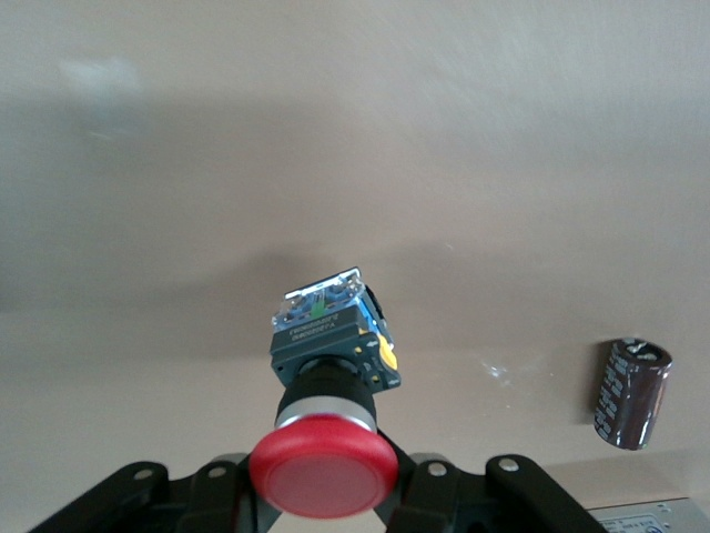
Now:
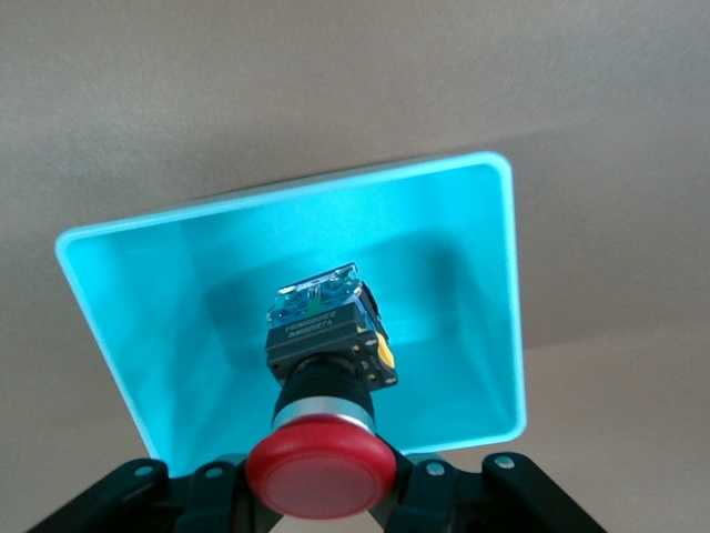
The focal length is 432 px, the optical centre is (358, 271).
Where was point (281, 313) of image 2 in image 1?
moved
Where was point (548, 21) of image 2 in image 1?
out of view
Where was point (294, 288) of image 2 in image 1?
moved
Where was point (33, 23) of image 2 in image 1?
out of view
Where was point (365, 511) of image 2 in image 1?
on the gripper
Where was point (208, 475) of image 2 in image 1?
on the gripper
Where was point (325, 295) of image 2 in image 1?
moved
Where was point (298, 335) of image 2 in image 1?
moved
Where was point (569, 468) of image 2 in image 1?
[38, 446]
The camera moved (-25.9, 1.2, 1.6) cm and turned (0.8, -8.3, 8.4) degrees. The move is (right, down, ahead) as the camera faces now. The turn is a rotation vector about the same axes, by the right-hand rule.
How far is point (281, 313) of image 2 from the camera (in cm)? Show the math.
Match in image 1: it moved, so can't triangulate
Depth by eye: about 14.6 cm
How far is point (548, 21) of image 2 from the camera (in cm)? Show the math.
Match in image 1: out of view, so can't triangulate
Depth by eye: about 17.2 cm
